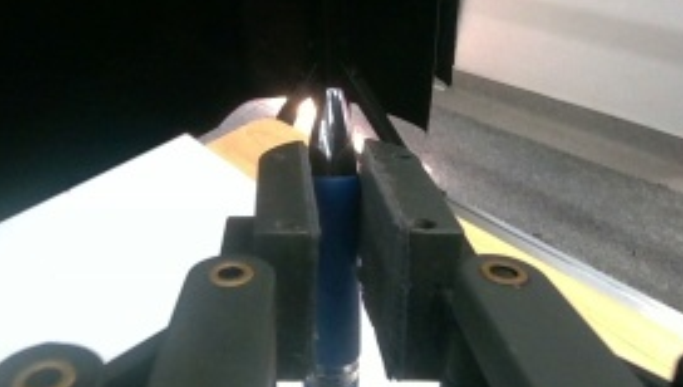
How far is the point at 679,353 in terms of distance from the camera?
347mm

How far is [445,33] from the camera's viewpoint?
1.801m

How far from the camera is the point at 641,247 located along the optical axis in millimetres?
1288

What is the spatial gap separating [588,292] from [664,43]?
1.260 metres

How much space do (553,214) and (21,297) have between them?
4.119ft

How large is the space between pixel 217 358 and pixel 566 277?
37.9 cm

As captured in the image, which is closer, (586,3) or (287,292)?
(287,292)

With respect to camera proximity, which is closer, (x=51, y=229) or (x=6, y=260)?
(x=6, y=260)

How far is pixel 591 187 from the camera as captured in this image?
4.798 feet

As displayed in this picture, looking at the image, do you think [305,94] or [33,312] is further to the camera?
[305,94]

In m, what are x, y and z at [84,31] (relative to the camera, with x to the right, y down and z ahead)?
(-0.452, -0.284, 0.898)

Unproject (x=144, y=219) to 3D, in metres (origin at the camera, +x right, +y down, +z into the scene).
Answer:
(-0.157, 0.021, 0.421)

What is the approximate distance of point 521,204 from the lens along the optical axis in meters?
1.422

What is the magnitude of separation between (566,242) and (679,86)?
505mm

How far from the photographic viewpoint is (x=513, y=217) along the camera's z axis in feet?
4.545

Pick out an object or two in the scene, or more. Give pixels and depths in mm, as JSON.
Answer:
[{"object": "pen", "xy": [332, 234], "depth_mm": 92}]

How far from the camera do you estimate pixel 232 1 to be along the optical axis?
1190mm

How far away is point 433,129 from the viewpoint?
1.712 m
